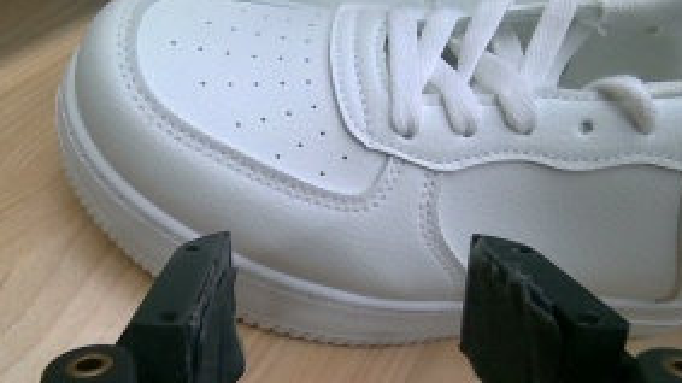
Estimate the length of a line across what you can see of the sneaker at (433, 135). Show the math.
Actual span ≈ 10.2 cm
Edge pixels: (431, 14), (438, 336)
Span in the image = √((438 − 431)² + (336 − 14)²) = 322 px
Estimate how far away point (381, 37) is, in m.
0.153
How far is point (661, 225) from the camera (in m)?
0.156
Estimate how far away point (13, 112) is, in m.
0.181
